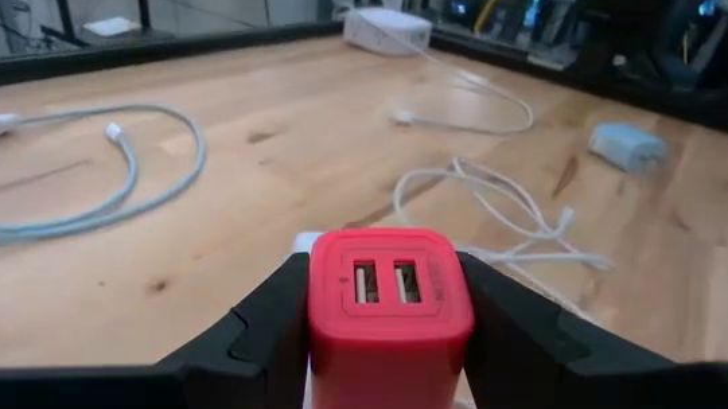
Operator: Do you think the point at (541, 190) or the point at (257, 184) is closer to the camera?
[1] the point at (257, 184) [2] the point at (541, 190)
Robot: 1
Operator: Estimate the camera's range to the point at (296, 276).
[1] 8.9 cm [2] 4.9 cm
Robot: 1
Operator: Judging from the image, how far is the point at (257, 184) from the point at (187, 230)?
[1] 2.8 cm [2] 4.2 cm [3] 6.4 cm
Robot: 3
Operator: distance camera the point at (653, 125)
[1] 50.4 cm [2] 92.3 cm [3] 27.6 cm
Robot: 1
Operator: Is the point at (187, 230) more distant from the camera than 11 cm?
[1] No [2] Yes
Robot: 2
